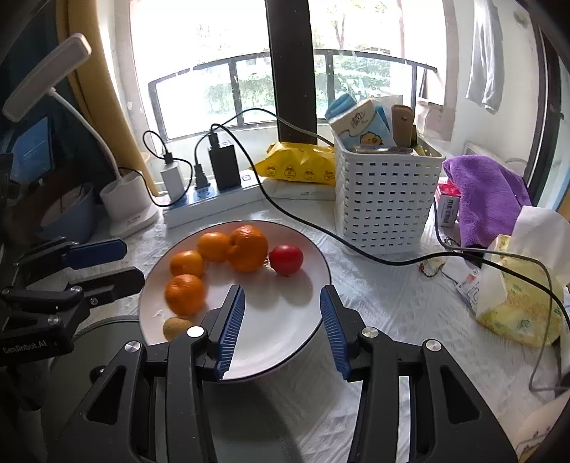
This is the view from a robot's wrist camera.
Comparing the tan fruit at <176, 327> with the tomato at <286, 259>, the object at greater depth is the tomato.
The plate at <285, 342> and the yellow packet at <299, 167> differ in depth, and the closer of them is the plate.
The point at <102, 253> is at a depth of 13.1 cm.
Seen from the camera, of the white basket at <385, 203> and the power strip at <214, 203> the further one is the power strip.
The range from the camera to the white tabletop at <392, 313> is 16.8 cm.
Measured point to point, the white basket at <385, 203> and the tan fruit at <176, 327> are 20.6 cm apart.
